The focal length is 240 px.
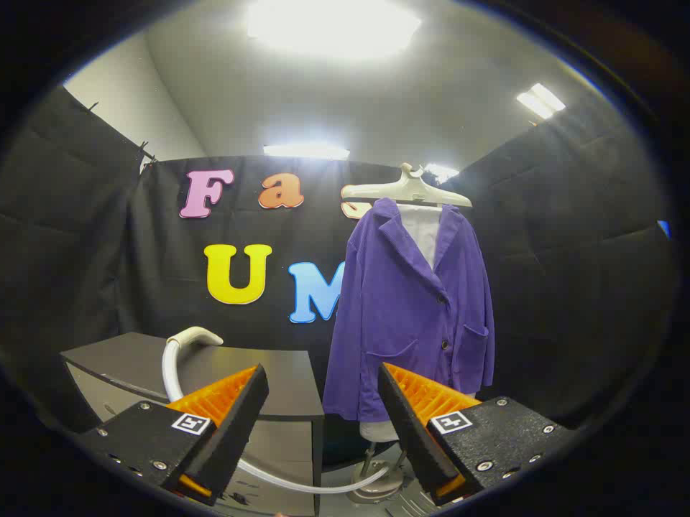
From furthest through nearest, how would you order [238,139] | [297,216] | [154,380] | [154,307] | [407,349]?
[238,139]
[297,216]
[154,307]
[407,349]
[154,380]

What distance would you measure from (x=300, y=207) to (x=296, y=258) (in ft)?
1.010

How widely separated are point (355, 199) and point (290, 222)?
0.613m

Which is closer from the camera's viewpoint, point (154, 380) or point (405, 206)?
point (154, 380)

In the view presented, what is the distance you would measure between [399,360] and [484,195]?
1043mm

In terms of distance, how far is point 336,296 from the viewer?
109.3cm

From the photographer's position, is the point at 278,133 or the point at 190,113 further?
the point at 278,133

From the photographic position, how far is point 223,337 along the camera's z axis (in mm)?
883

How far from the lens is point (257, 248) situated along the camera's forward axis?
105.9 cm

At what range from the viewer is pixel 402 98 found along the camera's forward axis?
178.7 cm

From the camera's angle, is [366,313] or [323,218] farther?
[323,218]

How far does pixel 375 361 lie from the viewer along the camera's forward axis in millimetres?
452

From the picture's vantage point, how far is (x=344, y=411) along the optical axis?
1.470 ft

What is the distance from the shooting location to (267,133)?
2.343 meters

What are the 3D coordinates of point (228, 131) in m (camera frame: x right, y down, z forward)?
(-1.313, -1.753, 2.134)

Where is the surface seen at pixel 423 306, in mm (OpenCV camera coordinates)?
(179, 123, 501)

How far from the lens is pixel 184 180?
98.7 centimetres

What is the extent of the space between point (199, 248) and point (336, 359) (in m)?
0.878

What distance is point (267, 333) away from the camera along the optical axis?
0.956 metres

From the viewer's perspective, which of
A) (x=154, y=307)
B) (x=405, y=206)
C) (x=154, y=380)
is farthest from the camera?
(x=154, y=307)

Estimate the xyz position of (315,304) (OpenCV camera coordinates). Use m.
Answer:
(-0.135, 0.241, 1.058)

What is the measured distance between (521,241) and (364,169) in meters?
0.981

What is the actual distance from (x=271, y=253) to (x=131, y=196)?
0.854 metres
